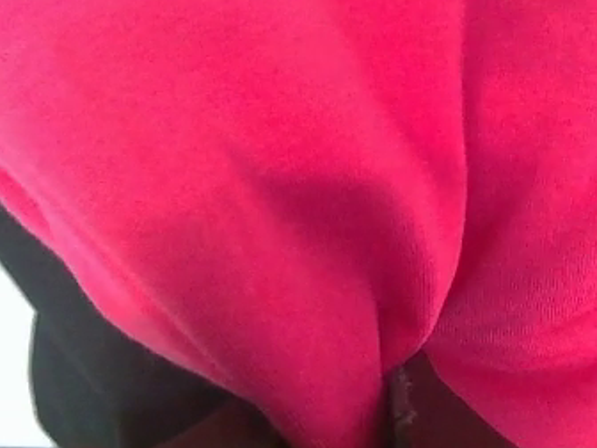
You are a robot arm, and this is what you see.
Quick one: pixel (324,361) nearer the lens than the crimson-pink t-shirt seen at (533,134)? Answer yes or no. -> Yes.
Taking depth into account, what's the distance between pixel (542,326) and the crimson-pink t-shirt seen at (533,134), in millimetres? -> I get 36 mm.
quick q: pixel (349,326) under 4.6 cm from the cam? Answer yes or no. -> No.
